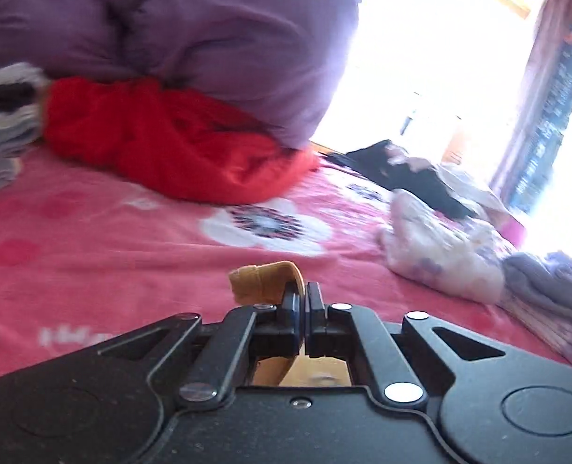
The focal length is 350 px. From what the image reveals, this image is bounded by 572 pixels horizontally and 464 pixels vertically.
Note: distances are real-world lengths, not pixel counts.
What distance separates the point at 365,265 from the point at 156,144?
34.2cm

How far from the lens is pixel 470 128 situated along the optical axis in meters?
2.897

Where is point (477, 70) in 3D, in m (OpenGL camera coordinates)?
(1.860, 1.554, -2.745)

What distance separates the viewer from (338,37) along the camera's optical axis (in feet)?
1.671

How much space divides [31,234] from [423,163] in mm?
983

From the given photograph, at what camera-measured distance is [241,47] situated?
0.440 meters

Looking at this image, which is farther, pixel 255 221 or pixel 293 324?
pixel 255 221

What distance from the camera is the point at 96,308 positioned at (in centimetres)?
25.2

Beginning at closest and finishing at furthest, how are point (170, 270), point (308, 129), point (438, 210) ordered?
point (170, 270)
point (308, 129)
point (438, 210)

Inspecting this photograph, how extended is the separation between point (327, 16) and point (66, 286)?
0.514 metres

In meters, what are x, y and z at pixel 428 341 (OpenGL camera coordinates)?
(0.035, -0.028, -0.078)

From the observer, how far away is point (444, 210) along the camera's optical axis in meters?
0.986

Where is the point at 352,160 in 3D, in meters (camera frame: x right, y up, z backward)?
(0.228, 0.244, -1.163)

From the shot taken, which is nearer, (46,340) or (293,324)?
(293,324)

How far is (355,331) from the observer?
0.298 ft

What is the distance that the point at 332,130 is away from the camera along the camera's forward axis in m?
3.215

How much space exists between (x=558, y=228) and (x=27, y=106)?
2.178 meters

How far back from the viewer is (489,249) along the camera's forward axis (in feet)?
1.695

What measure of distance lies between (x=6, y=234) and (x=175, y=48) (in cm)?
34.9

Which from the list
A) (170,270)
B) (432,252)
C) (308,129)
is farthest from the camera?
(308,129)

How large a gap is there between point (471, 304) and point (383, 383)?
510 mm

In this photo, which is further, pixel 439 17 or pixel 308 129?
pixel 439 17

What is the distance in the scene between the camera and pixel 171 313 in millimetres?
284
